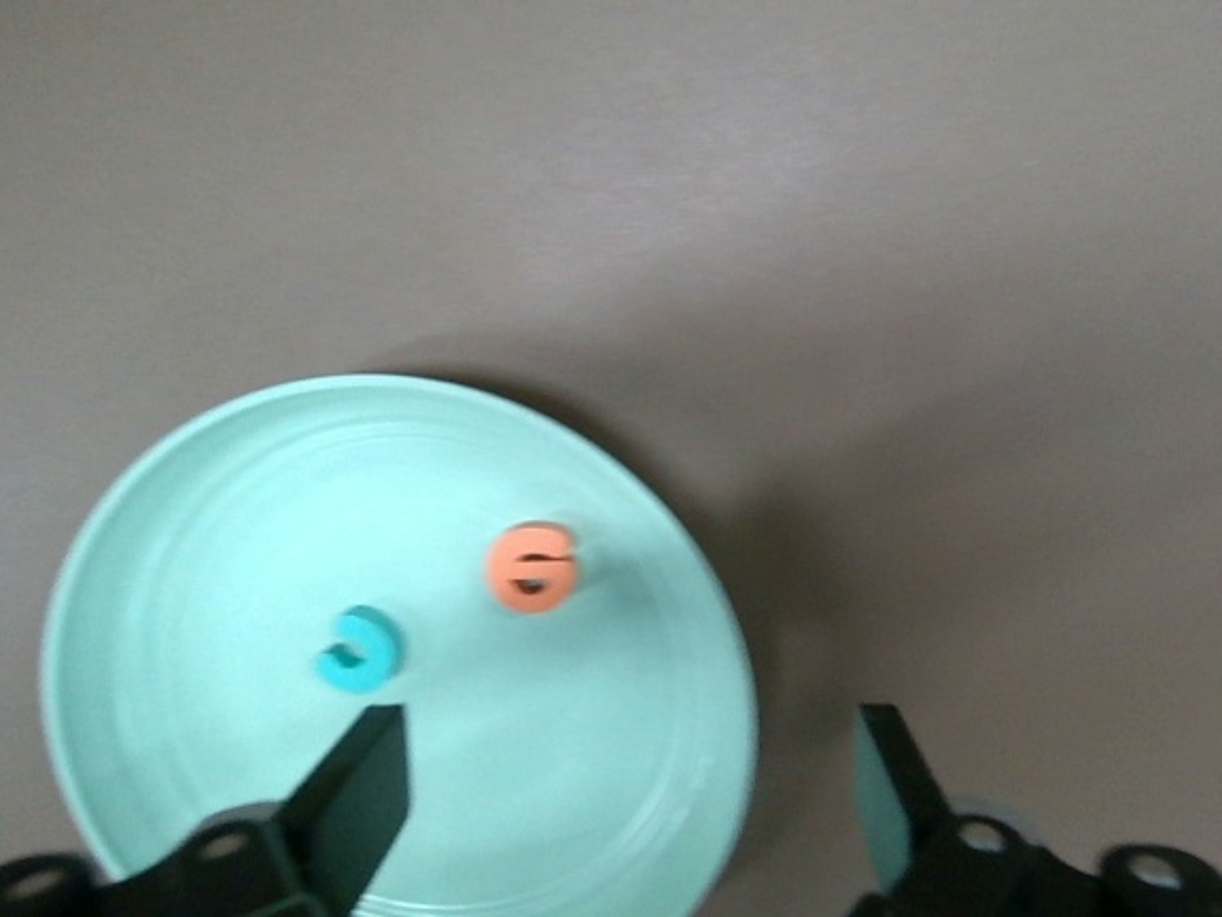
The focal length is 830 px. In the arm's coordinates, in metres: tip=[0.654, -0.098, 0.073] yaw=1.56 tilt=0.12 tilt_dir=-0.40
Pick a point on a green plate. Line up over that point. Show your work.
Green plate: at (582, 731)
Spot straight below the gripper: (659, 592)
Error right in the image ≈ -0.024 m
Error up in the image ≈ -0.046 m
Image right, in the arm's axes = (cos(yaw), sin(yaw)) = (cos(1.56), sin(1.56)) = (0.011, 1.000)
Image up, in the arm's axes = (-sin(yaw), cos(yaw)) = (-1.000, 0.011)
Move = error right × image right + error up × image up = -0.024 × (0.011, 1.000) + (-0.046) × (-1.000, 0.011) = (0.046, -0.025) m
New position = tip + move = (0.654, -0.098) + (0.046, -0.025) = (0.700, -0.123) m
Distance to move = √(0.046² + (-0.025)²) = 0.052 m
Lined up to begin with (within 0.02 m)? 0.052 ≥ 0.02, so no
